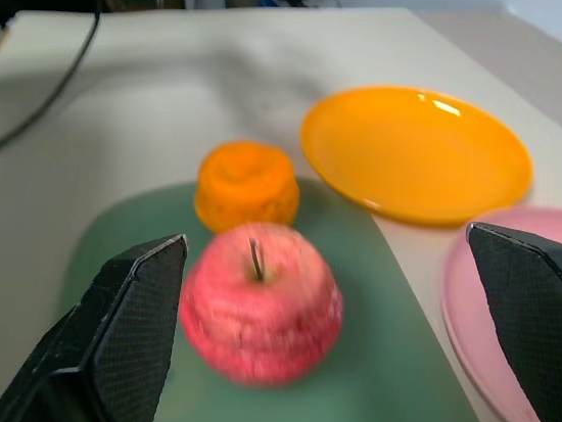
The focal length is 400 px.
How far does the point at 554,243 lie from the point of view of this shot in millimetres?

77 millimeters

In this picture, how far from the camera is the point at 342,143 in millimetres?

372 millimeters

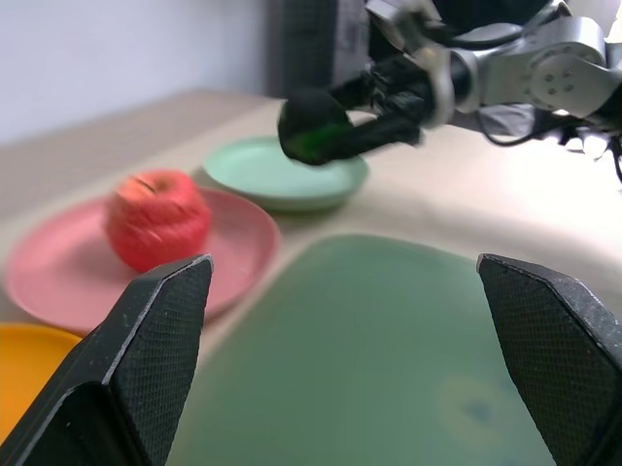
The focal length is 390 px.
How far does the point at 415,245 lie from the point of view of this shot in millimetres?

358 millimeters

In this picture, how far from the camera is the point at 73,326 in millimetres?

223 millimeters

